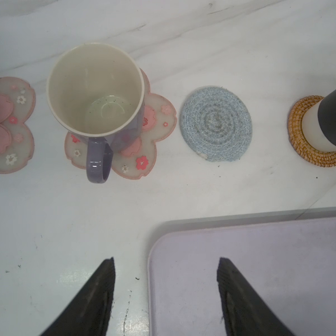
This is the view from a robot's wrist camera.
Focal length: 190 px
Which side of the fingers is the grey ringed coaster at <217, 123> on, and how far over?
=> 71 mm to the right or so.
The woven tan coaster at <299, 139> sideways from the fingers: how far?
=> Close to 198 mm to the right.
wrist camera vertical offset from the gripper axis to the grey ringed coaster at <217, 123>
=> Approximately 14 mm up.
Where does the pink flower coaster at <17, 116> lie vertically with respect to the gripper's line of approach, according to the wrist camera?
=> Just 28 mm up.
